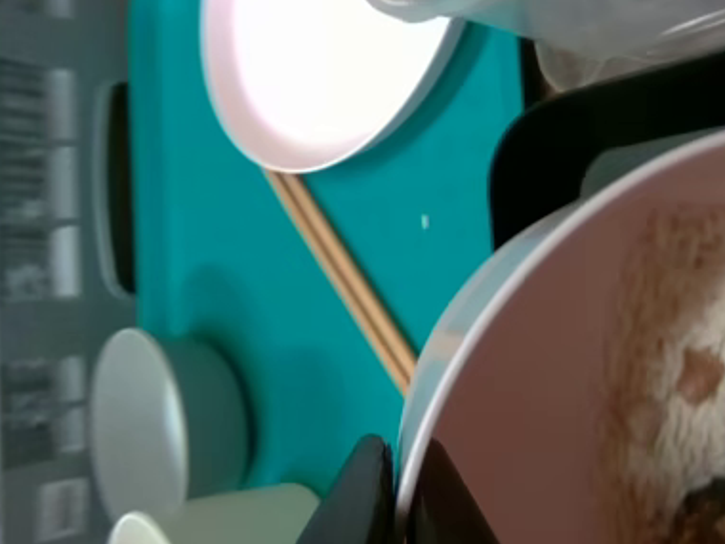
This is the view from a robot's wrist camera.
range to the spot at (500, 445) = 122 mm.
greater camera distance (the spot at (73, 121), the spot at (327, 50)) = The spot at (73, 121).
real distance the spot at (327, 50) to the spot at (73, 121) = 210 mm.
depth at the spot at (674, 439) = 137 mm.
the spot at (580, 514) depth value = 132 mm.
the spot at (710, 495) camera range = 136 mm.
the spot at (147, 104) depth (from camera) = 430 mm.
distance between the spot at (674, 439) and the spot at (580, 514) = 28 mm.
